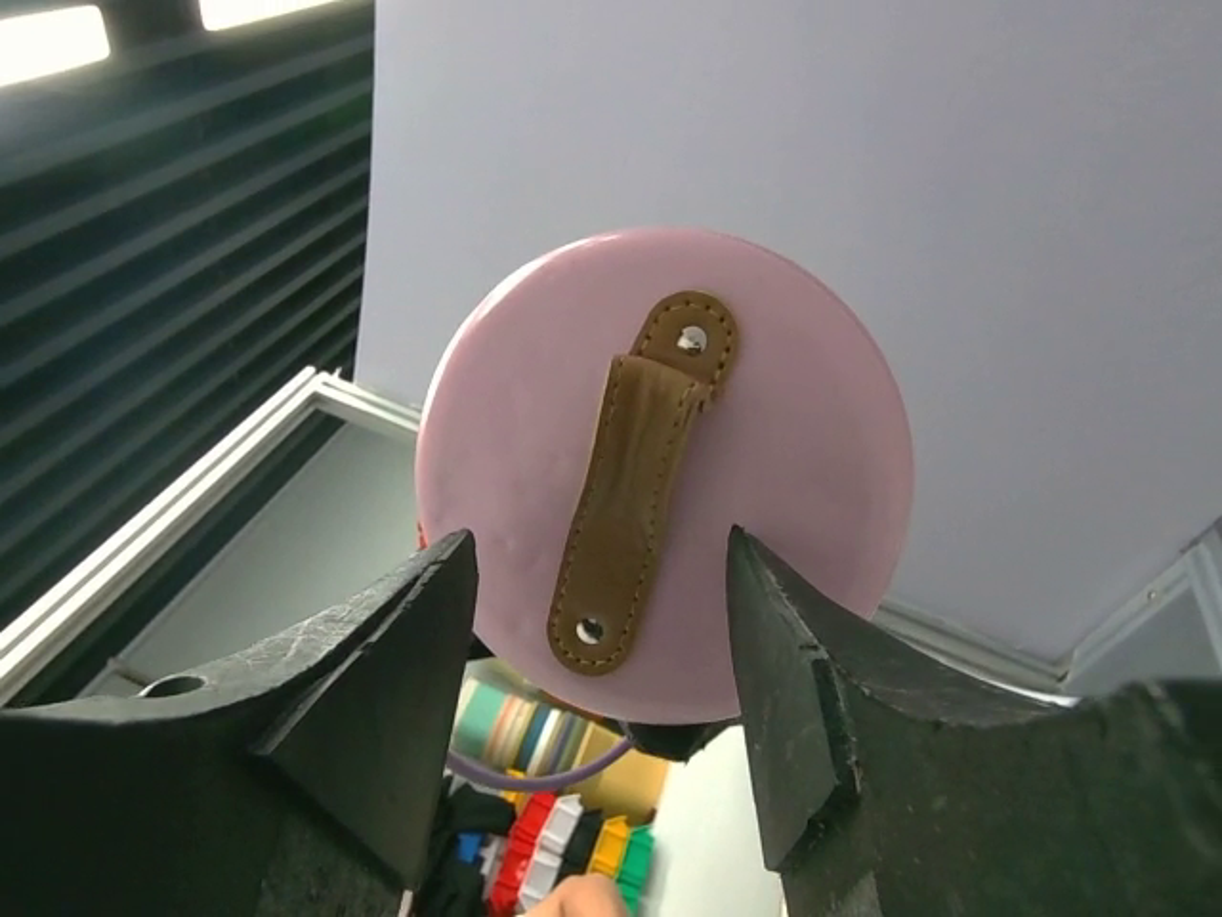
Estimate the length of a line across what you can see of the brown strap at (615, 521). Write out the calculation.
True size ≈ 8.1 cm
Edges: (565, 663), (697, 292)
Size in the image = √((697 - 565)² + (663 - 292)²) = 394 px
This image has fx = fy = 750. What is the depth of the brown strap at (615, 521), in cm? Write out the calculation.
Depth = focal length · true size / size in the image = 750 · 8.1 / 394 = 15.4 cm
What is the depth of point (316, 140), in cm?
240.5
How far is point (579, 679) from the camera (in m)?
0.16
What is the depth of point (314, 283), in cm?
276.4
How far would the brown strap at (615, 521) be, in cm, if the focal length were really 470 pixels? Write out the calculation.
Depth = focal length · true size / size in the image = 470 · 8.1 / 394 = 9.7 cm
